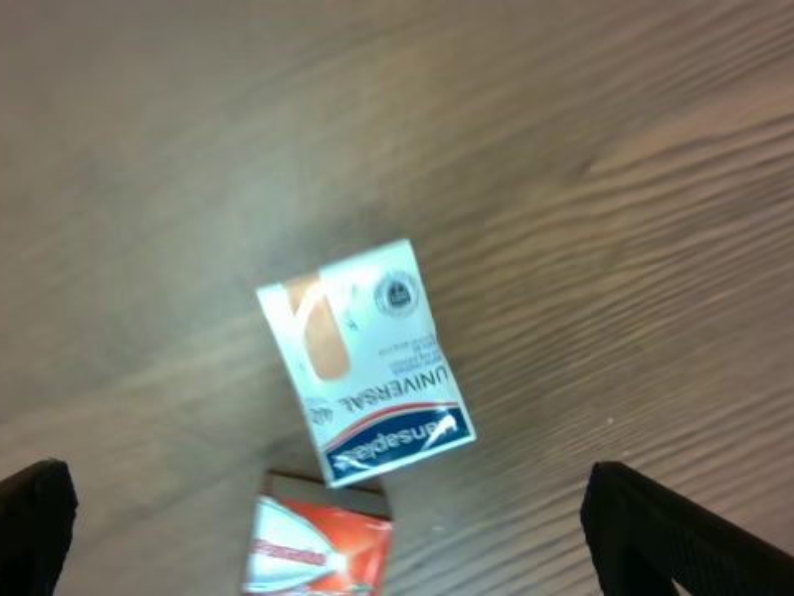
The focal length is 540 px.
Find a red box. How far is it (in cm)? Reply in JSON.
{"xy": [323, 528], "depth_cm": 27.9}
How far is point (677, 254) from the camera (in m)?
0.30
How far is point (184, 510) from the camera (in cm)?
30.9
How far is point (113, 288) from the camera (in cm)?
30.0
